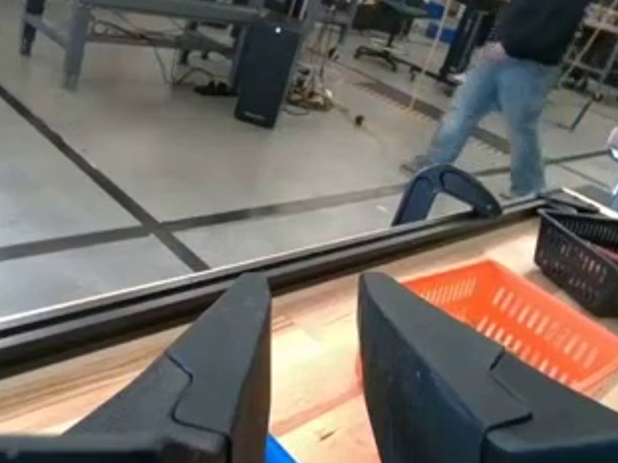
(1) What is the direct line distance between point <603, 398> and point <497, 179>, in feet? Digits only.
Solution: 12.3
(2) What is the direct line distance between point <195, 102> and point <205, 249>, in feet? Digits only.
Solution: 5.8
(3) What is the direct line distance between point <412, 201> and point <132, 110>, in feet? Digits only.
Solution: 9.5
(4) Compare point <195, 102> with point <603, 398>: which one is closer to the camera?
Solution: point <603, 398>
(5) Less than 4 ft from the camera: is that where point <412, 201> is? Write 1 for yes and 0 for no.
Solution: 1
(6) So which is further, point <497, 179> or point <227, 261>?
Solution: point <497, 179>
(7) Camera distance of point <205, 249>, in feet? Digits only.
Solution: 7.6
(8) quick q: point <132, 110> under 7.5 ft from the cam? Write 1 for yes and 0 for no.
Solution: 0
